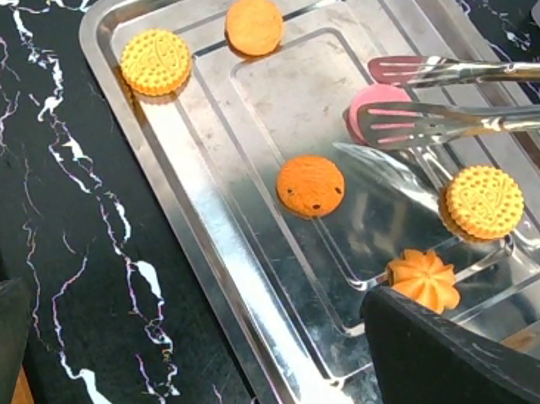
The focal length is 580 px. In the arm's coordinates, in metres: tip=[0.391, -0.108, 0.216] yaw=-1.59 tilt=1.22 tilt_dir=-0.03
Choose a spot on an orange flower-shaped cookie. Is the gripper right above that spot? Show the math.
Orange flower-shaped cookie: at (419, 274)
Spot straight below the gripper: (195, 380)
Gap right in the image ≈ 0.135 m
Gap up in the image ≈ 0.062 m
Image right, in the arm's axes = (cos(yaw), sin(yaw)) = (cos(-1.59), sin(-1.59)) = (-0.019, -1.000)
Image up, in the arm's axes = (-sin(yaw), cos(yaw)) = (1.000, -0.019)
Move = gap right * image right + gap up * image up = 0.135 * (-0.019, -1.000) + 0.062 * (1.000, -0.019) = (0.059, -0.136) m
New position = tip + move = (0.391, -0.108) + (0.059, -0.136) = (0.450, -0.244) m
Distance to move = sqrt(0.059^2 + (-0.136)^2) = 0.148 m
Lined up (within 0.02 m)? 0.148 >= 0.02, so no
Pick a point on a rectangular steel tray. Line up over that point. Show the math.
Rectangular steel tray: at (285, 280)
Spot straight below the gripper: (195, 380)
Gap right in the image ≈ 0.055 m
Gap up in the image ≈ 0.060 m
Image right, in the arm's axes = (cos(yaw), sin(yaw)) = (cos(-1.59), sin(-1.59)) = (-0.019, -1.000)
Image up, in the arm's axes = (-sin(yaw), cos(yaw)) = (1.000, -0.019)
Move = gap right * image right + gap up * image up = 0.055 * (-0.019, -1.000) + 0.060 * (1.000, -0.019) = (0.059, -0.056) m
New position = tip + move = (0.391, -0.108) + (0.059, -0.056) = (0.450, -0.164) m
Distance to move = sqrt(0.059^2 + (-0.056)^2) = 0.081 m
Lined up to begin with (within 0.02 m)? 0.081 >= 0.02, so no
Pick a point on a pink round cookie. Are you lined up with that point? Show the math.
Pink round cookie: at (374, 93)
Spot straight below the gripper: (195, 380)
Gap right in the image ≈ 0.119 m
Gap up in the image ≈ 0.189 m
Image right, in the arm's axes = (cos(yaw), sin(yaw)) = (cos(-1.59), sin(-1.59)) = (-0.019, -1.000)
Image up, in the arm's axes = (-sin(yaw), cos(yaw)) = (1.000, -0.019)
Move = gap right * image right + gap up * image up = 0.119 * (-0.019, -1.000) + 0.189 * (1.000, -0.019) = (0.187, -0.123) m
New position = tip + move = (0.391, -0.108) + (0.187, -0.123) = (0.578, -0.231) m
Distance to move = sqrt(0.187^2 + (-0.123)^2) = 0.224 m
Lined up (within 0.02 m)? 0.224 >= 0.02, so no
